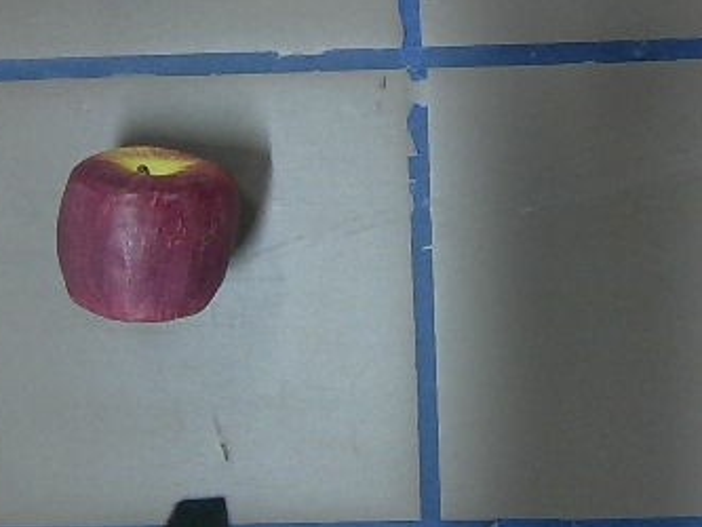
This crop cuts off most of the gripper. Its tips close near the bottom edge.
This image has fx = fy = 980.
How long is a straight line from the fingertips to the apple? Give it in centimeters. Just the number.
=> 28
